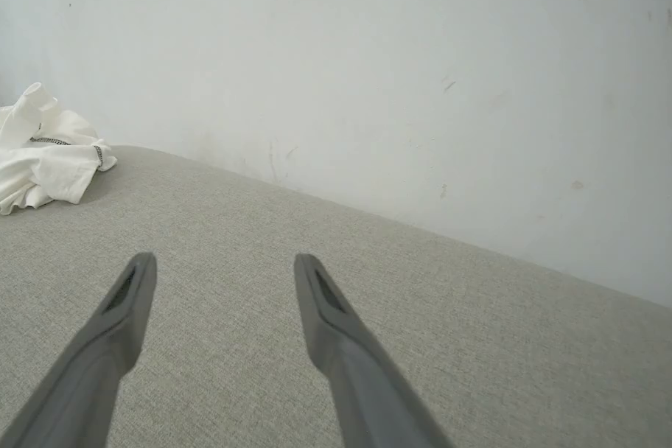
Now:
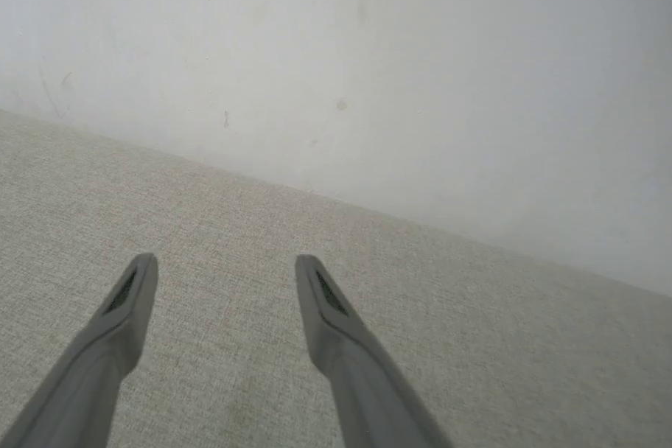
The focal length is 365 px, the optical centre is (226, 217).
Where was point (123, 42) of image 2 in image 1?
[351, 125]
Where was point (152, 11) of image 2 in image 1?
[385, 101]
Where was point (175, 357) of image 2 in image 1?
[501, 394]
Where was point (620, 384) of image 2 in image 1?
out of view
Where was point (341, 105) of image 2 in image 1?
[577, 186]
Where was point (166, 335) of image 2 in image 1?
[487, 376]
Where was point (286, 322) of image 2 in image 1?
[586, 382]
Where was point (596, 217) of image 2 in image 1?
out of view
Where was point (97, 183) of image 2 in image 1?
[367, 245]
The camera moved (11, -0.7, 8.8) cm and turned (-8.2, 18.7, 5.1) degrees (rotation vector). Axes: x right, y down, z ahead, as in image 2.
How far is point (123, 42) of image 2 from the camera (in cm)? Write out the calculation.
Match in image 1: (351, 125)
Lens distortion: small
Corrected for the turn = (351, 125) rotated by (8.2, -18.7, -5.1) degrees = (219, 68)
Disparity in x = 219 - 123 = 96 px
Pixels from centre = 219 - 226 = -7 px
Depth = (focal length * move right - pixels from centre * move ahead) / disparity = (365 * 11 - (-7) * 8.8) / 96 = (4015 - (-61.6)) / 96 = 4076.6 / 96 = 42.5 cm
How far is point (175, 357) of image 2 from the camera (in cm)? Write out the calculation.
Match in image 1: (501, 394)
Lens distortion: too large to triangulate
Estimated depth ≈ 16.2 cm
